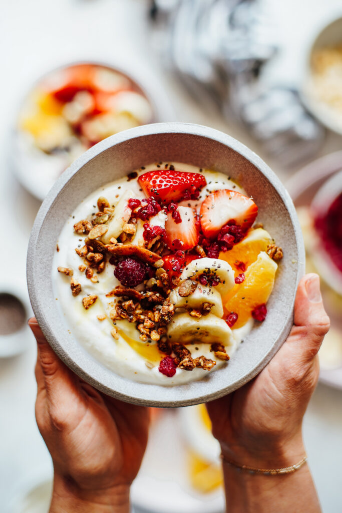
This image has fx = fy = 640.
depth from camera for the orange segment at 251,289
Answer in cm. No need to be exact. Write numbers in words. Thirty-eight centimetres.
Is it the case that the gold bracelet at 265,470 is closer to the camera than the bowl with red berries at 165,264? No.
What depth would a depth sensor at the camera report for the strawberry half at 171,185? Answer in cm. No need to be exact. Write numbers in words. Thirty-eight centimetres.
What's the depth of the spot at pixel 139,430 in this frame? Answer in cm. No need to be exact. Write numbers in words. Forty-seven centimetres.
Give me the range from the camera to the spot at pixel 334,422. Answer in cm. No need to be exact. Write numbers in words. Fifty-eight centimetres.
Is the camera more than 72 centimetres away from the spot at pixel 301,380? No.
